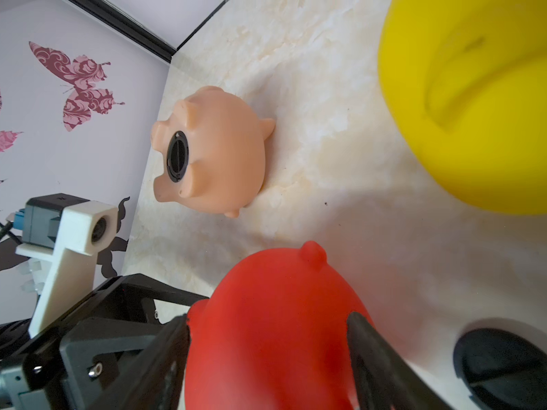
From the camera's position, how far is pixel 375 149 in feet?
0.595

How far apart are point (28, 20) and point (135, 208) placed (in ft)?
1.417

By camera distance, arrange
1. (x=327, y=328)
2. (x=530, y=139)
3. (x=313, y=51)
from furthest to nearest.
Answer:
(x=313, y=51)
(x=327, y=328)
(x=530, y=139)

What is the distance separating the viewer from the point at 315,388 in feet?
0.317

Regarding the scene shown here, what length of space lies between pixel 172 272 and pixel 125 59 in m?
0.553

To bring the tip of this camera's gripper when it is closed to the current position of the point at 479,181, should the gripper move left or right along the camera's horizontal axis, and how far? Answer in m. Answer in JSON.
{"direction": "right", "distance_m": 0.075}

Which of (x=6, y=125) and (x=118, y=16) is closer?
(x=6, y=125)

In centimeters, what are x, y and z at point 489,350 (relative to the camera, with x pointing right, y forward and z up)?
(10.6, 11.9, -6.7)

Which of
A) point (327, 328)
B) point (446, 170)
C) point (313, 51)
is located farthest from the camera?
point (313, 51)

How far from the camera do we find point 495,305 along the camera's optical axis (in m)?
0.124

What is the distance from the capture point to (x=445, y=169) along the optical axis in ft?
0.299

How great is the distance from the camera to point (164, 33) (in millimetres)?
586

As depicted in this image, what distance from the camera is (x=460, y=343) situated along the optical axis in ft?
0.415

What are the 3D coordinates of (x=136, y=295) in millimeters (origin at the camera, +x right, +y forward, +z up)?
(-123, 205, -76)

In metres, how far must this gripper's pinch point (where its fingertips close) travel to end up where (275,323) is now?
0.012

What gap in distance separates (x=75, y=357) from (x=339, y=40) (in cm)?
31.6

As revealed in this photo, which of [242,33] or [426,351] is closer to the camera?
[426,351]

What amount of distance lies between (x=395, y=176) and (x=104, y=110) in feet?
2.237

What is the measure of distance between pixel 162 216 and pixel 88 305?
0.950ft

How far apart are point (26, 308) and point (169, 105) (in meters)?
0.529

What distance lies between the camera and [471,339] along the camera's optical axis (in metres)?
0.124

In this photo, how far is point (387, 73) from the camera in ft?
0.319

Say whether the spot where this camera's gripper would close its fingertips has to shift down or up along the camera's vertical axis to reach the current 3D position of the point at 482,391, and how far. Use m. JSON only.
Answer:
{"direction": "down", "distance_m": 0.037}

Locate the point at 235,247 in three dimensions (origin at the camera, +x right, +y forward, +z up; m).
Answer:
(-0.047, 0.277, -0.047)

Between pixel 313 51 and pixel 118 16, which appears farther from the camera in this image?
pixel 118 16

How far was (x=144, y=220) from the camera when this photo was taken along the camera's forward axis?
0.526 meters

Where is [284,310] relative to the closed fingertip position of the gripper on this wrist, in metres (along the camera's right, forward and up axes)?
(0.008, 0.014, 0.001)
